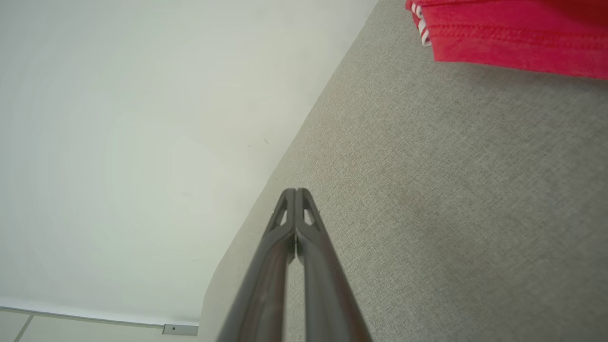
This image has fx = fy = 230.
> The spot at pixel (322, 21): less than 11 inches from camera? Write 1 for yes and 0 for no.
0
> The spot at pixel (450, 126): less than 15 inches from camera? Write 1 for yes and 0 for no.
1
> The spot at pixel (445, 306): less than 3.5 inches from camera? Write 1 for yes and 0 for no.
0
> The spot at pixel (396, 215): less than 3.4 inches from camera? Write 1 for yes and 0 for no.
0
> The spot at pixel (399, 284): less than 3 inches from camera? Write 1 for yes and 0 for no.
0
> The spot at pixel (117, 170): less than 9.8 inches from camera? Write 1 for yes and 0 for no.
0
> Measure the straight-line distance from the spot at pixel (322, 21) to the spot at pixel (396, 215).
15.6 inches
